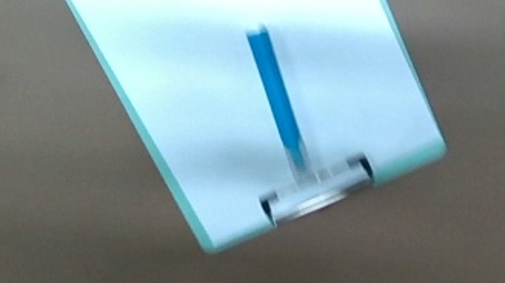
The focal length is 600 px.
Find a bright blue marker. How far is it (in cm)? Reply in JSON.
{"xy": [260, 45], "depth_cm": 45.3}
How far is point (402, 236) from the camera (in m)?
0.508
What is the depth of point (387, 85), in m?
0.472
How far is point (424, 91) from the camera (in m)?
0.475
